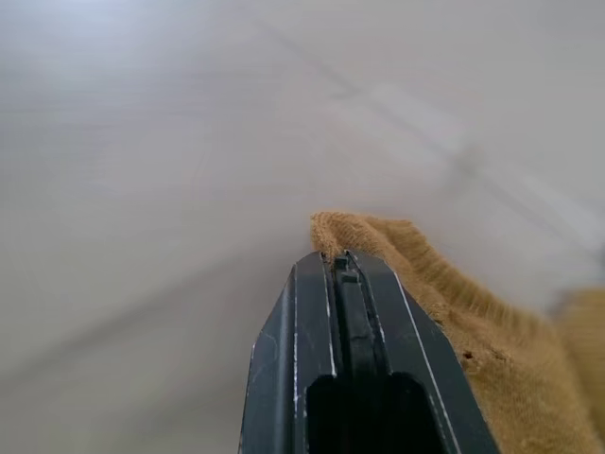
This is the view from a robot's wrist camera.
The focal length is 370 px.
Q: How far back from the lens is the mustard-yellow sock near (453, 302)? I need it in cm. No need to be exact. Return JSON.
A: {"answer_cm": 11}
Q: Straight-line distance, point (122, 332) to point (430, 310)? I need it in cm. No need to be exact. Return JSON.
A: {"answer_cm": 9}
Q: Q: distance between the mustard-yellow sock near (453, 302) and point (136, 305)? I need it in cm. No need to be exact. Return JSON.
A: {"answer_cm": 9}
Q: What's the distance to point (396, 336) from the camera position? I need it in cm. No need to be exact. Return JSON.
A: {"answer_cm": 6}
